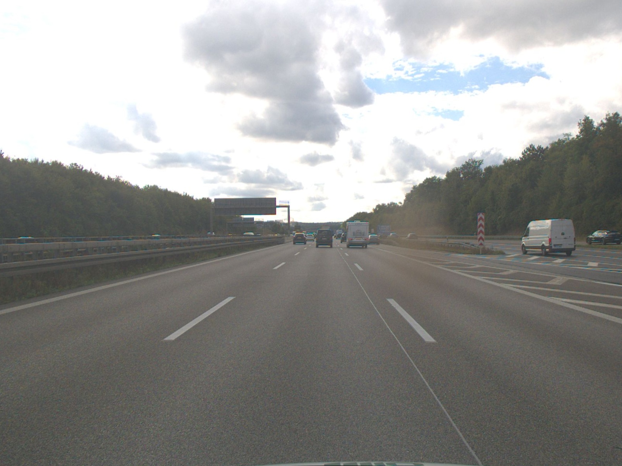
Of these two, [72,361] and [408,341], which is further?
[408,341]

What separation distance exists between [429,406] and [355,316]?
19.9 feet

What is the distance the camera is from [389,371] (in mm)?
6884

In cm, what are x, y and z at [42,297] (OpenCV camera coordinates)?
(-616, 142, 1473)

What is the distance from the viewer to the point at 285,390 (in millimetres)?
6155

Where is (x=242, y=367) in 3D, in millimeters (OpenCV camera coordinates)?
(-777, 1466, 7194)

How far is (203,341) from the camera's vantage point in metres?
9.05

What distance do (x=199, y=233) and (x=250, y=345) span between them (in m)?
36.9

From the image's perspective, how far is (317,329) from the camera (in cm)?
1003

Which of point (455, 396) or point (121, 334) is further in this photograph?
point (121, 334)

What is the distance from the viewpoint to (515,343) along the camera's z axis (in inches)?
343

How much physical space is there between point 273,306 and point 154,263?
1570 centimetres

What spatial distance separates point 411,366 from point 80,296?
10310 millimetres

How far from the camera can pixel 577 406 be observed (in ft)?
18.3

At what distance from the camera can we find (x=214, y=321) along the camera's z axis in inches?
429

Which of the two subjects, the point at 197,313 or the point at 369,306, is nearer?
the point at 197,313

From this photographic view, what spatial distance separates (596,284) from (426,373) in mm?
14614

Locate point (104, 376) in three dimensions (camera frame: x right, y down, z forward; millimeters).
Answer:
(-2186, 1453, 6774)

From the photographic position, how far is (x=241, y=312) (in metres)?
12.2

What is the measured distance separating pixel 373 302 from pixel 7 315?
7.22 meters

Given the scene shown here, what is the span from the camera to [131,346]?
865 cm

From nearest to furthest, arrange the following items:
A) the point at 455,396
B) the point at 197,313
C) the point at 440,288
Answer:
the point at 455,396 → the point at 197,313 → the point at 440,288

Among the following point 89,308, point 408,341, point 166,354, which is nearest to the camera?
point 166,354
